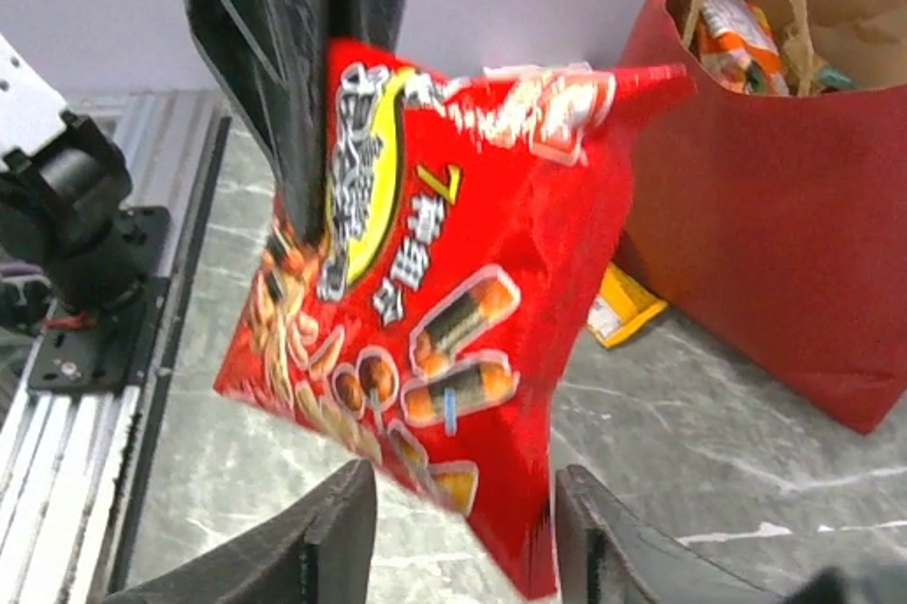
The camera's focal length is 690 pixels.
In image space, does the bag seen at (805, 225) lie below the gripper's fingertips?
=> no
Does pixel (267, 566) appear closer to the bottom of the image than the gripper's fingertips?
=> yes
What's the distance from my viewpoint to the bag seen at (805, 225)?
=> 39.5 cm
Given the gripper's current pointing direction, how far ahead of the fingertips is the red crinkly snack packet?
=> 1.6 cm
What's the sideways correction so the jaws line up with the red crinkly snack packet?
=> 1.3 cm to the left
